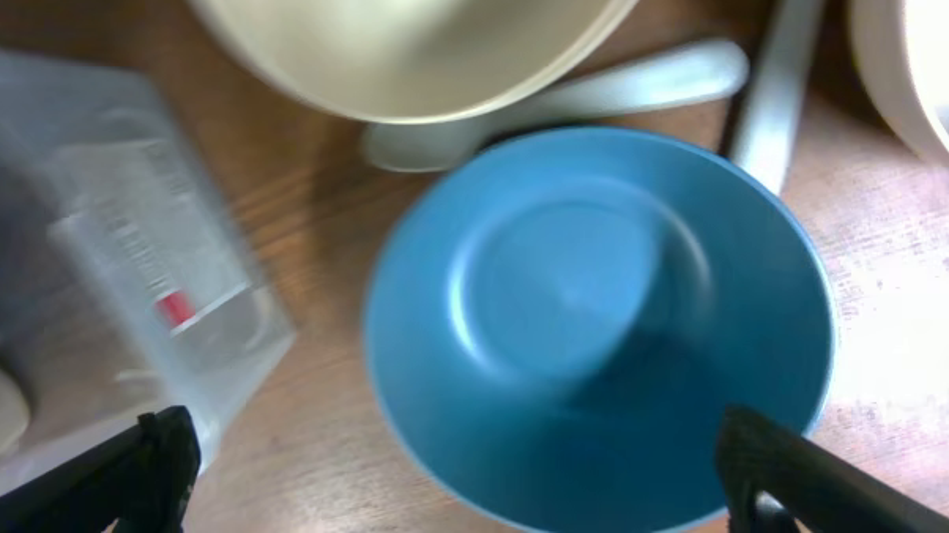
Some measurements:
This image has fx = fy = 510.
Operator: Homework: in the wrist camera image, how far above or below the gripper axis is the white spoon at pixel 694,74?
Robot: up: 49 mm
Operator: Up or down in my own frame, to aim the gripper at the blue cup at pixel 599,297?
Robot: down
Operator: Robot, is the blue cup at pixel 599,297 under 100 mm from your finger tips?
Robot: no
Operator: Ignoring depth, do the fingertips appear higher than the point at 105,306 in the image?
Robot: no
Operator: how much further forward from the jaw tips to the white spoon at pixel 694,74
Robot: about 150 mm
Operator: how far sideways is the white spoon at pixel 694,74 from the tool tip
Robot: right: 103 mm
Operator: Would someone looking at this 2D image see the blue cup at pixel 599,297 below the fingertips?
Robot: no
